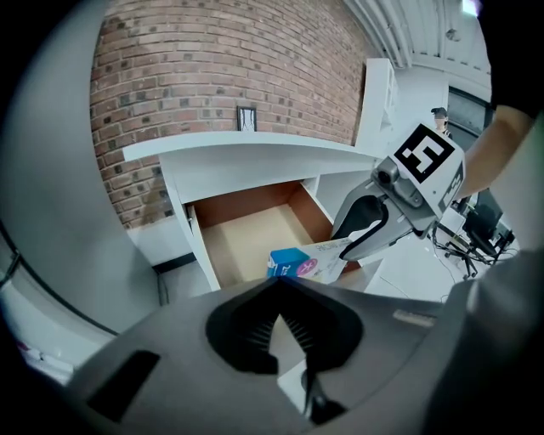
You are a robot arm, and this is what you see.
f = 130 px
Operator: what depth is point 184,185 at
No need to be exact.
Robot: 0.16 m.
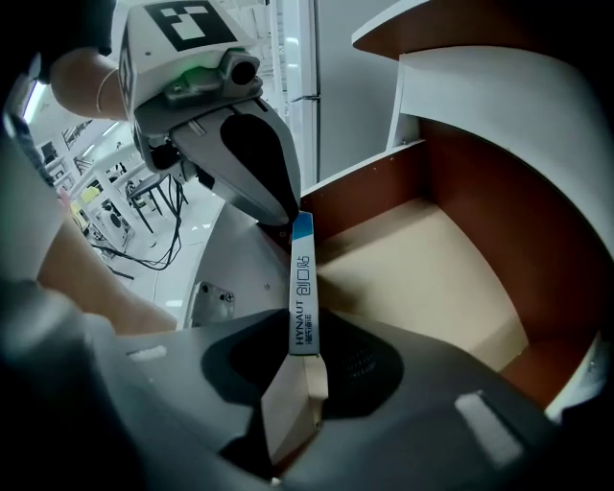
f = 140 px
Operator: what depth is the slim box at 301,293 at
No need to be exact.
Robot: 0.11 m.
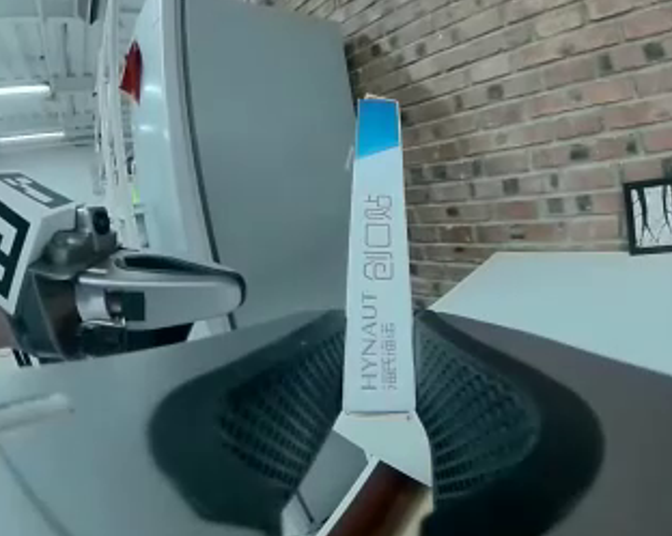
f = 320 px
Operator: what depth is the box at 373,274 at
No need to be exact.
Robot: 0.12 m.
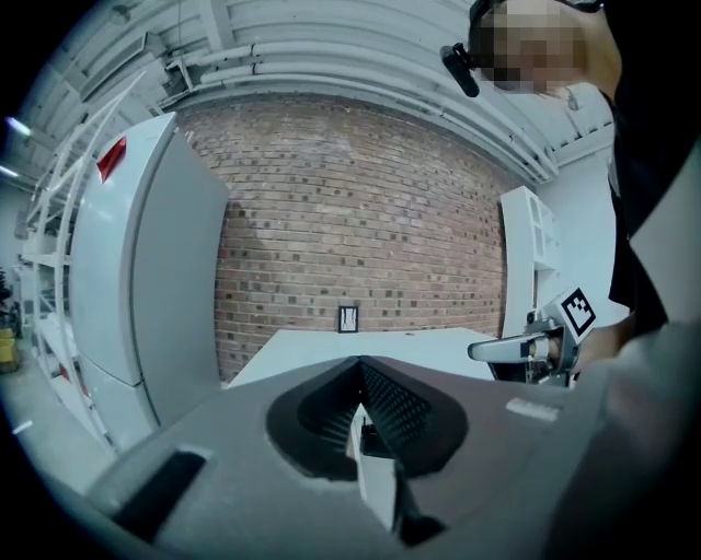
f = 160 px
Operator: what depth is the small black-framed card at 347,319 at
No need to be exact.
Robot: 0.91 m.
